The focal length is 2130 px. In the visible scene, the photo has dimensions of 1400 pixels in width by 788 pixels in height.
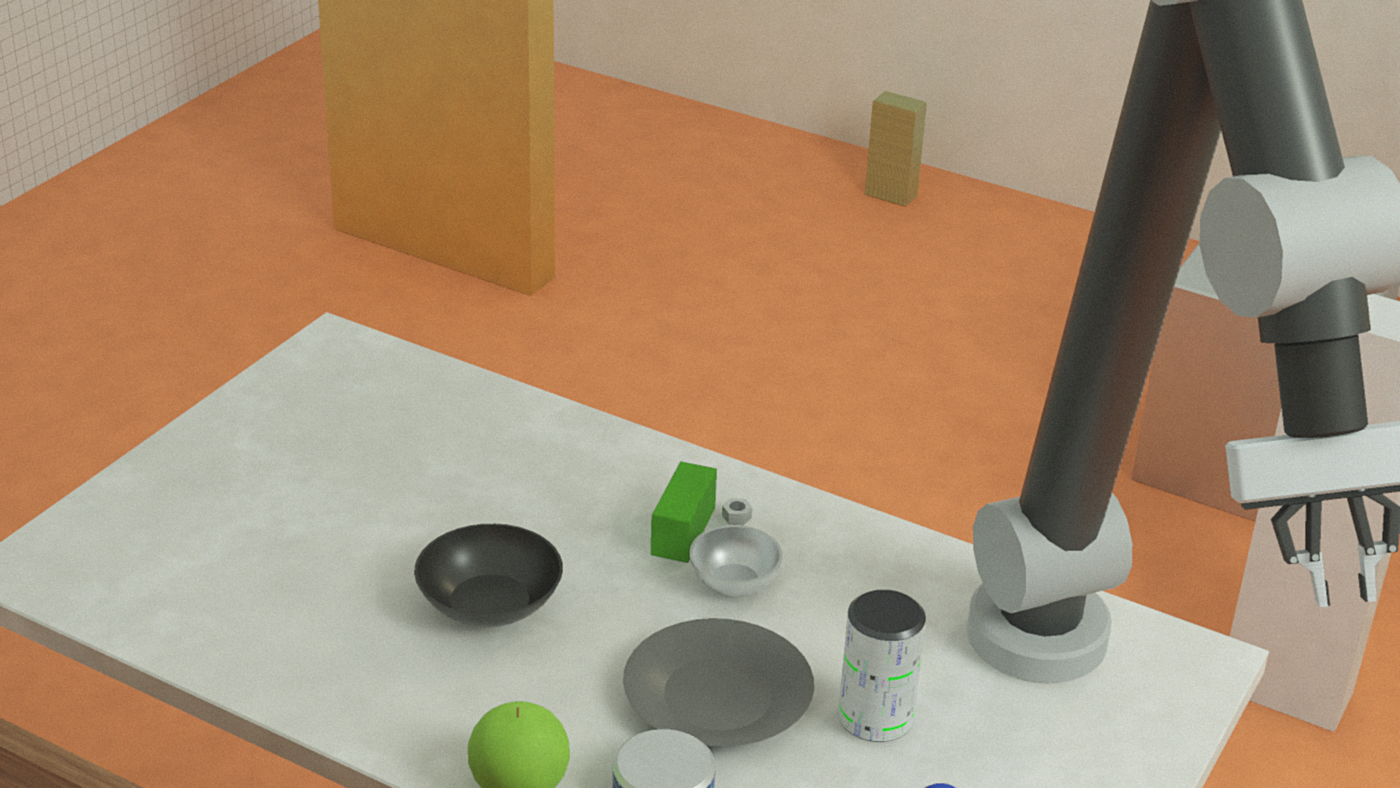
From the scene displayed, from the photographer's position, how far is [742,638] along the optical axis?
1918 mm

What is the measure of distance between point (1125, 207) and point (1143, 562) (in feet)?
6.28

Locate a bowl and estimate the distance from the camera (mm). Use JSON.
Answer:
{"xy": [735, 559], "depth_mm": 2024}

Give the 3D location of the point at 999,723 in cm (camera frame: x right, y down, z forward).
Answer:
(26.1, 28.8, 185.6)

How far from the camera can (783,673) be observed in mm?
1885

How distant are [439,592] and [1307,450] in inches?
32.80

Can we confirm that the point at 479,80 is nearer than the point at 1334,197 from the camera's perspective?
No

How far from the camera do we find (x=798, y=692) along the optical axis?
6.097ft

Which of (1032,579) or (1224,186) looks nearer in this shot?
(1224,186)

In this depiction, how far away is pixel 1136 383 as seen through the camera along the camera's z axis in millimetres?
1725

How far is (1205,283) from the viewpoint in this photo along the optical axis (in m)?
3.40

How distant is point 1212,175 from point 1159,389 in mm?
891

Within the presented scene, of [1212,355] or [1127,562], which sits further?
[1212,355]

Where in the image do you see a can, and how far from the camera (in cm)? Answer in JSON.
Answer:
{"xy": [881, 665], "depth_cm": 177.8}

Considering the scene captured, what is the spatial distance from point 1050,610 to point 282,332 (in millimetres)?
2323

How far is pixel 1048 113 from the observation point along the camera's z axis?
4355mm

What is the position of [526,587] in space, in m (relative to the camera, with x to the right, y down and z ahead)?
(-0.162, 0.180, 1.981)

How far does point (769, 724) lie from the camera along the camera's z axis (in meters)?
1.83

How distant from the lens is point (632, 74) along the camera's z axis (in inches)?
190.32
